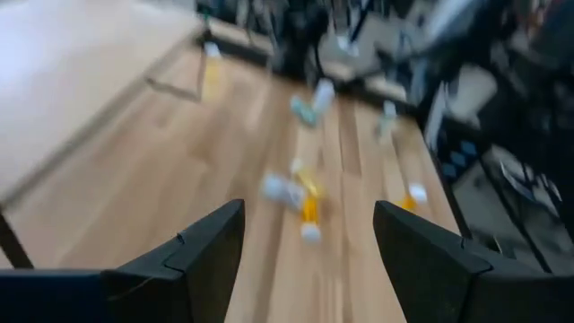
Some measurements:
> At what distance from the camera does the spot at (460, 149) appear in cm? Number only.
81.4
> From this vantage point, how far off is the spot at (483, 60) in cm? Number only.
79.8
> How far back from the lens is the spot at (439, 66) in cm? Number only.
68.7
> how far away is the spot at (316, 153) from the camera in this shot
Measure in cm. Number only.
54.7
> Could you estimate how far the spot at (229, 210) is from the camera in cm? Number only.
9.5
